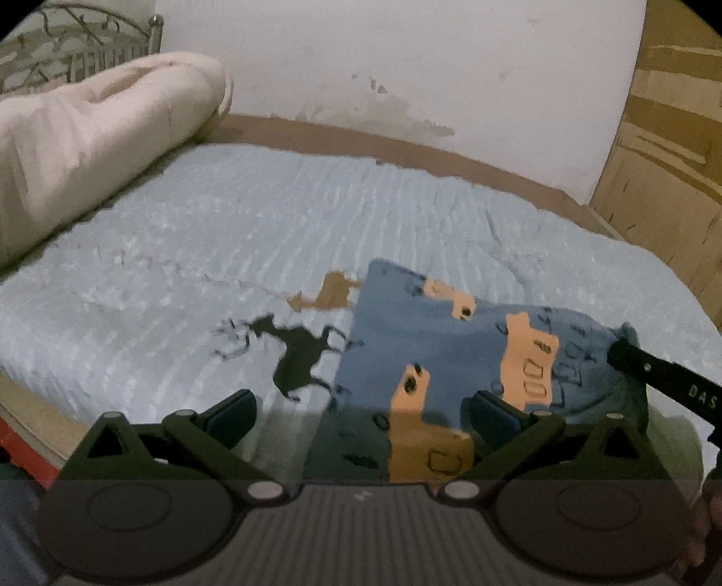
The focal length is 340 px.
**the depth at the spot at pixel (325, 74)?
[A] 116.0 cm
[B] 66.8 cm**
[A] 116.0 cm

**Report the depth value at the spot at pixel (591, 137).
[A] 177.0 cm
[B] 69.9 cm
[C] 111.3 cm
[D] 281.6 cm**
[C] 111.3 cm

**Between the spot at pixel (234, 386) and the spot at pixel (158, 96), which is at greater depth?
[A] the spot at pixel (234, 386)
[B] the spot at pixel (158, 96)**
[B] the spot at pixel (158, 96)

**Can you see whether the spot at pixel (578, 146) or the spot at pixel (290, 447) is farther from the camera?
[A] the spot at pixel (578, 146)
[B] the spot at pixel (290, 447)**
[A] the spot at pixel (578, 146)

**From the camera, how far is the spot at pixel (482, 481)?
[A] 2.0 cm
[B] 11.1 cm
[C] 6.2 cm
[D] 3.5 cm**
[C] 6.2 cm

**How far off is the spot at pixel (482, 481) from the spot at pixel (591, 137)?
[A] 269.9 cm
[B] 168.2 cm
[C] 695.0 cm
[D] 433.1 cm**
[B] 168.2 cm

**Now find how far the spot at pixel (325, 74) is from the spot at pixel (578, 146).
[A] 117.7 cm
[B] 53.8 cm
[C] 79.6 cm
[D] 36.4 cm**
[A] 117.7 cm

